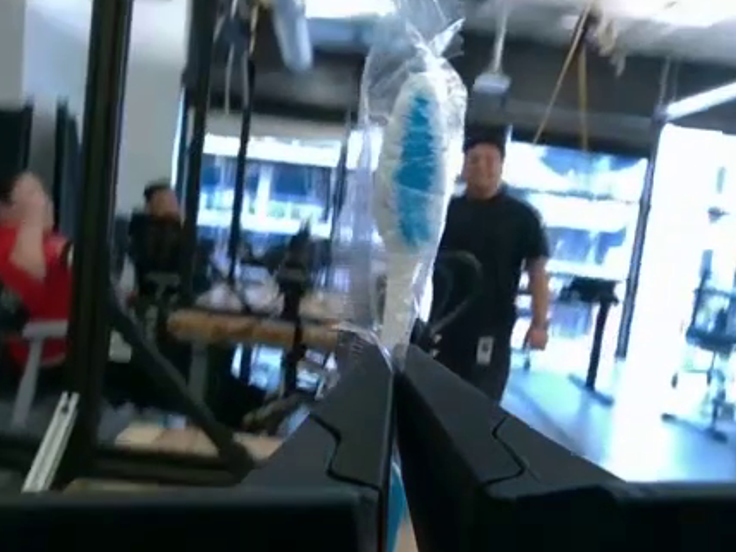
Question: How far from the camera would you say the table near (251, 331) is?
[A] 318 centimetres [B] 167 centimetres
Answer: [B] 167 centimetres

Question: Along the viewing direction, how far away is pixel (661, 239)?
[A] 468 centimetres [B] 315 centimetres
Answer: [A] 468 centimetres

Question: Pixel (704, 92) further away than pixel (150, 124)?
[A] No [B] Yes
Answer: [B] Yes

Question: Which of pixel (607, 523) and pixel (537, 4) is at the front, depth-wise?
[A] pixel (537, 4) [B] pixel (607, 523)
Answer: [B] pixel (607, 523)

Question: I need the actual distance from pixel (607, 523) to the table near (251, 331), not the on-screen one.
[A] 307 centimetres [B] 167 centimetres
Answer: [B] 167 centimetres

Question: Could you check if pixel (339, 86) is closer to the camera than 940 centimetres?
[A] No [B] Yes
Answer: [B] Yes

Question: Length of the straight line joining pixel (661, 239) and pixel (339, 86)?
[A] 649 centimetres [B] 434 centimetres [C] 290 centimetres [D] 971 centimetres
Answer: [C] 290 centimetres

